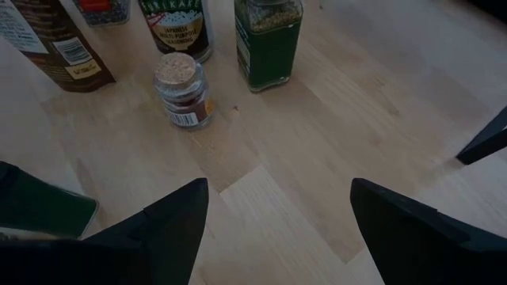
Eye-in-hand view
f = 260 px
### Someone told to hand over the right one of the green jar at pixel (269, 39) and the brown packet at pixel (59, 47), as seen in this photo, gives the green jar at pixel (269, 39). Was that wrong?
no

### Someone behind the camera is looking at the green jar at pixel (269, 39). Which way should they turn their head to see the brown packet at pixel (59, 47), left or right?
left

